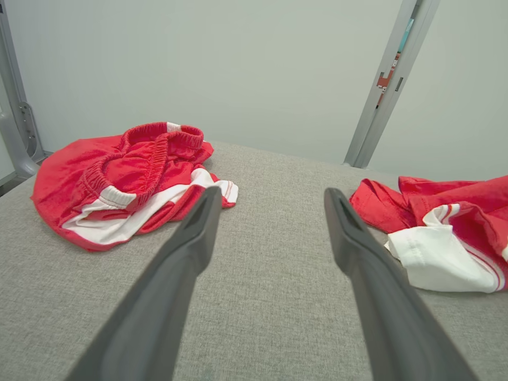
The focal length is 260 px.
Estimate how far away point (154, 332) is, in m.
0.057
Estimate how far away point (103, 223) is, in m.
0.220
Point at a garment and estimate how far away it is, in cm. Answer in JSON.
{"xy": [145, 196], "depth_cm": 22.6}
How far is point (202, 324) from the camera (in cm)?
18.2
